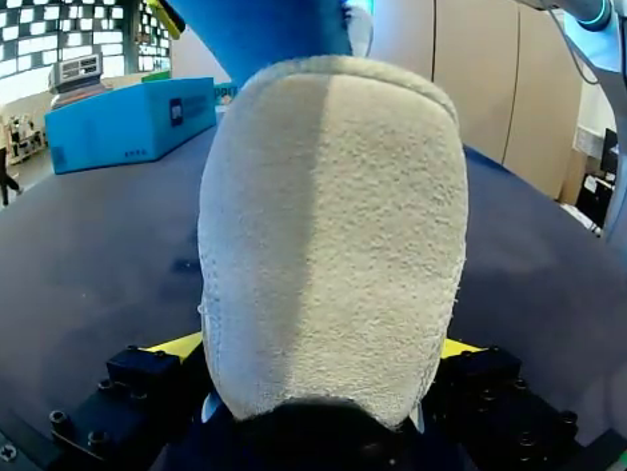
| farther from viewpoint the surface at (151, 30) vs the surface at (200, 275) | The surface at (151, 30). |
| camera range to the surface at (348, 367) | 57 millimeters. |
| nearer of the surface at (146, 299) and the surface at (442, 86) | The surface at (146, 299). |
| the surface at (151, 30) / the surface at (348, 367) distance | 6940 millimeters. |
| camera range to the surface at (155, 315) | 147 millimeters. |
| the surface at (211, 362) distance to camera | 66 millimeters. |
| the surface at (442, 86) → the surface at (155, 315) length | 2371 millimeters. |
